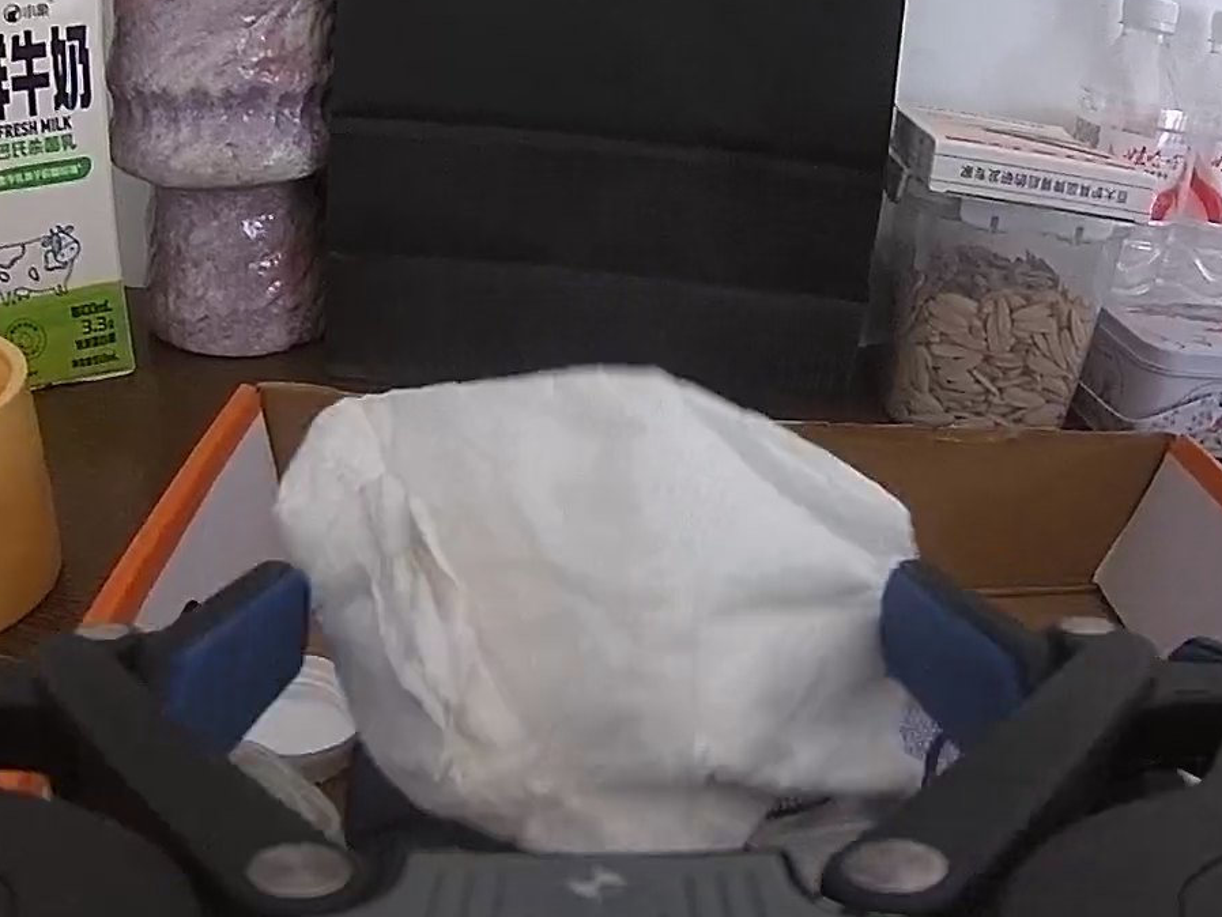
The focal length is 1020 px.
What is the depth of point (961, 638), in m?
0.116
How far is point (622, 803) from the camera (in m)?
0.124
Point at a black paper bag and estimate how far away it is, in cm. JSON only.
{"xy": [621, 29], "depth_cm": 43.3}
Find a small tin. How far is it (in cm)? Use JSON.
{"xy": [1185, 382], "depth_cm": 44.4}
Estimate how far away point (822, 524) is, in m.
0.143
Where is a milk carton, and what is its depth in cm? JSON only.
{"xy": [42, 151], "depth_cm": 41.0}
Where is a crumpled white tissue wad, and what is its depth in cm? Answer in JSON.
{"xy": [580, 505], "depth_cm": 13.4}
